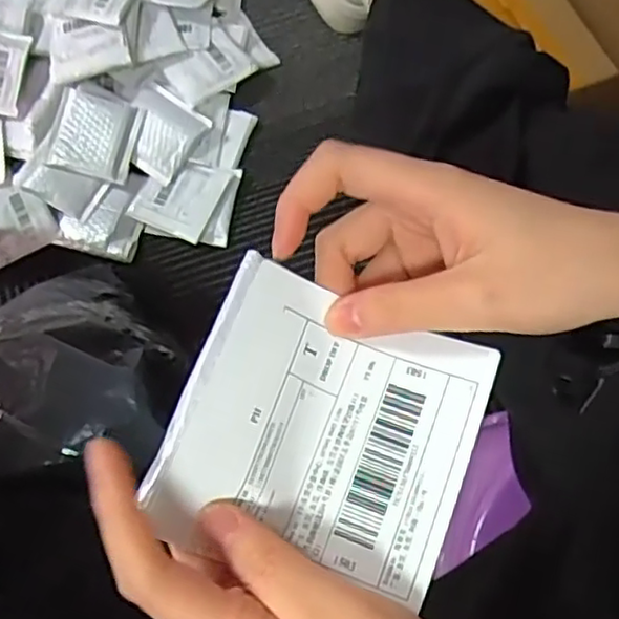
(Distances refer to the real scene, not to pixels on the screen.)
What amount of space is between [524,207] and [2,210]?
0.821 meters

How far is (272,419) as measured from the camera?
0.804 ft

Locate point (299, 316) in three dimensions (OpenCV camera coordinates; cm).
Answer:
(-0.4, 0.3, 26.0)

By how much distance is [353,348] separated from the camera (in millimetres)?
263

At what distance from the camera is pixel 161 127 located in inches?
36.60

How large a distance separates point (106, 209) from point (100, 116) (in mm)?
122

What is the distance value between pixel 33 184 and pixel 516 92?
2.101ft

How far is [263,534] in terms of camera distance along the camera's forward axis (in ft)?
0.735

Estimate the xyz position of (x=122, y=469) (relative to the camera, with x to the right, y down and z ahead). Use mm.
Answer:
(-56, 48, 207)

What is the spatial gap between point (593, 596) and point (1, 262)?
0.790 m

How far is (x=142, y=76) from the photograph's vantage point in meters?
0.956

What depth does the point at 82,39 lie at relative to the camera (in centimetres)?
91.2

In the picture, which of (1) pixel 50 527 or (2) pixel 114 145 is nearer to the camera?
(1) pixel 50 527

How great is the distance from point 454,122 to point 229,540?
43.7 cm

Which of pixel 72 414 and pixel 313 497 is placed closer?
pixel 313 497

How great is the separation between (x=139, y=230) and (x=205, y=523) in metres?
0.726

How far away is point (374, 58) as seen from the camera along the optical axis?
79.2cm

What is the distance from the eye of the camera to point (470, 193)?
241mm

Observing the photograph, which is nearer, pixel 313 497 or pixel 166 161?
pixel 313 497

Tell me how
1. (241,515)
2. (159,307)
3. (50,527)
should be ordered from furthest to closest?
(159,307) → (50,527) → (241,515)

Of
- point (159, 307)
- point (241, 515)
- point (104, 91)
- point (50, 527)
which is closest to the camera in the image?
point (241, 515)

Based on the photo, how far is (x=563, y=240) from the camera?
235mm

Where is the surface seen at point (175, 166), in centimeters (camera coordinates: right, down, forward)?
(-17.8, -19.0, 92.4)
